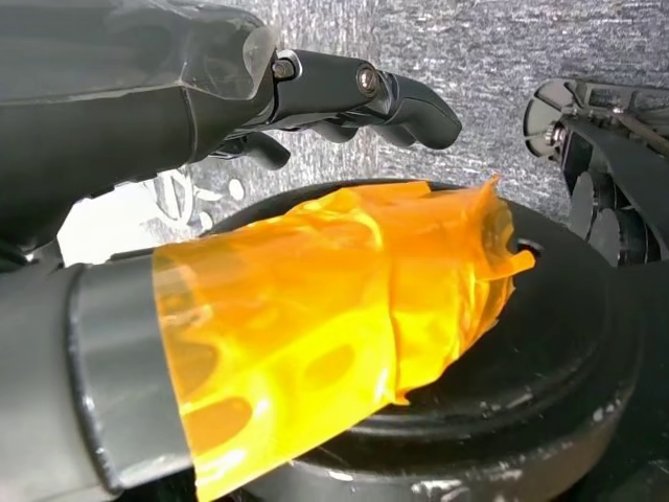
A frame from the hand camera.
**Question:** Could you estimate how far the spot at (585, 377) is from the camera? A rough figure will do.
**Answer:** approx. 9 centimeters

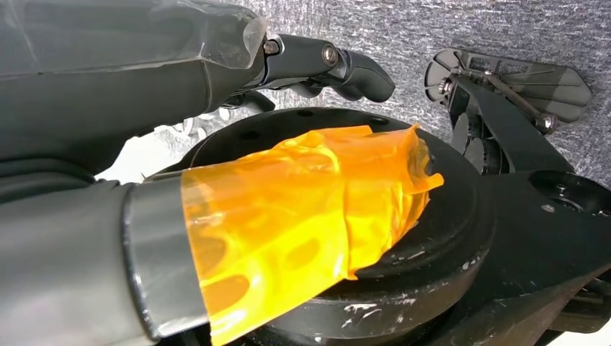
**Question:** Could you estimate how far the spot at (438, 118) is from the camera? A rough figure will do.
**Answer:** approx. 108 centimeters

